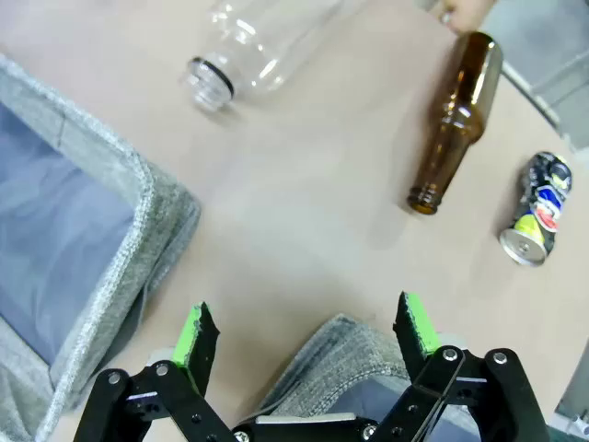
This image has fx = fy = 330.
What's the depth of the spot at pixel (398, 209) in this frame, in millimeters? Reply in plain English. The distance from the camera to the spot at pixel (398, 209) is 257 millimeters.
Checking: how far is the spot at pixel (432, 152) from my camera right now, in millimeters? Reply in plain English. The spot at pixel (432, 152) has a depth from the camera of 258 millimeters.
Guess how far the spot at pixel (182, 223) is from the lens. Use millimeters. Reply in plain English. The z-distance from the camera to the spot at pixel (182, 223) is 223 millimeters.
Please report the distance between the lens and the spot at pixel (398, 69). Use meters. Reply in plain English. Along the camera's viewing axis, the spot at pixel (398, 69) is 0.273 meters out.
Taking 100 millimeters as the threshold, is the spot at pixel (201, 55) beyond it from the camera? Yes
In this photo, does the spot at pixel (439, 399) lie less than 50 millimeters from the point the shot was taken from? No
